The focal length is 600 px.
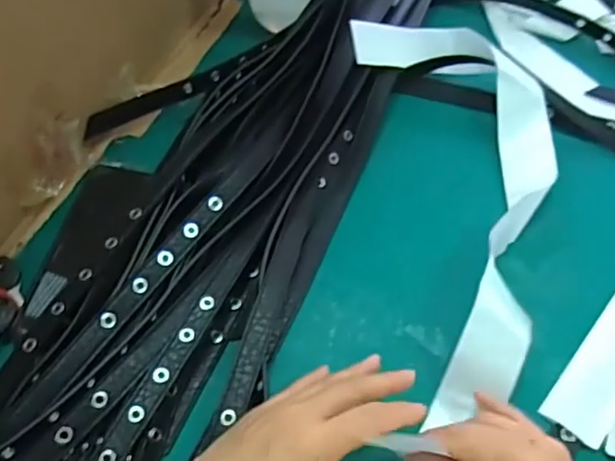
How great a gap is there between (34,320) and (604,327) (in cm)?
43.0

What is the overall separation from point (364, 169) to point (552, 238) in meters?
0.173

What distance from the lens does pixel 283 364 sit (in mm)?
450

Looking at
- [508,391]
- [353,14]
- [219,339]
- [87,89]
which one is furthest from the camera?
[353,14]

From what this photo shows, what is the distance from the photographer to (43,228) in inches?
19.94

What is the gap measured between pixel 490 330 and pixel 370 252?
0.409 ft

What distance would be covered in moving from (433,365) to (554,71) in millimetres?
356

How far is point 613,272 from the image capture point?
49.9 centimetres

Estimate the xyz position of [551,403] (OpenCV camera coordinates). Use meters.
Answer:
(0.178, 0.126, 0.439)

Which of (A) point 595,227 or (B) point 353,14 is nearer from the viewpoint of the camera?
(A) point 595,227

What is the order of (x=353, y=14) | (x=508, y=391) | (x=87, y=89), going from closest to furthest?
1. (x=508, y=391)
2. (x=87, y=89)
3. (x=353, y=14)

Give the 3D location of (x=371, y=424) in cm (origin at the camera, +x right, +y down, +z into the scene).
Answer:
(3.8, 11.5, 35.8)

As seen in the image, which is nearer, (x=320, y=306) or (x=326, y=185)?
(x=320, y=306)

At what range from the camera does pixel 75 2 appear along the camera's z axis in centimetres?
47.8

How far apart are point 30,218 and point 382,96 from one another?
32.8cm

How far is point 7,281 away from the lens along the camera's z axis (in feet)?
1.533

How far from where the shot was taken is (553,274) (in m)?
0.498

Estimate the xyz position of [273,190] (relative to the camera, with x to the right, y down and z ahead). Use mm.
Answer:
(-28, -33, 496)

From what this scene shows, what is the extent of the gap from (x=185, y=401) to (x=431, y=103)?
35.4 centimetres

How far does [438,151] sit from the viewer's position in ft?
1.830

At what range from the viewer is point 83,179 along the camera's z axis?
0.525 metres

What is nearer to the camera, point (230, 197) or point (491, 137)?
point (230, 197)

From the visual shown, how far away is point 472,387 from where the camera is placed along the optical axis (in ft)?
1.375
